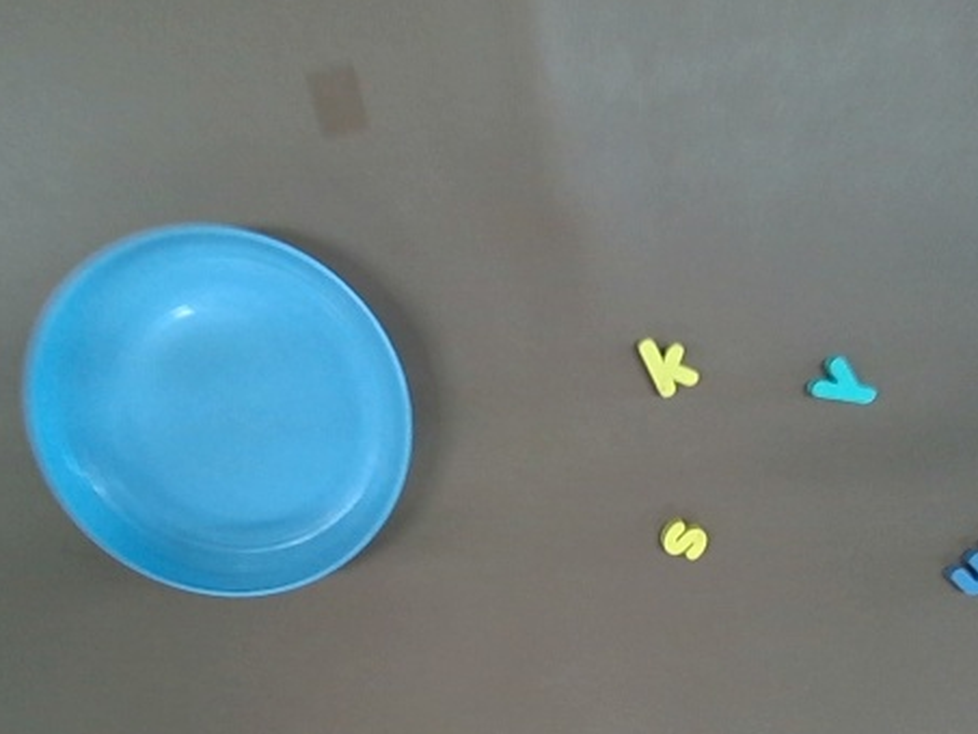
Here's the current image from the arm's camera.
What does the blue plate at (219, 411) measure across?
0.197 metres
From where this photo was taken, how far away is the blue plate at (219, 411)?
0.449 metres
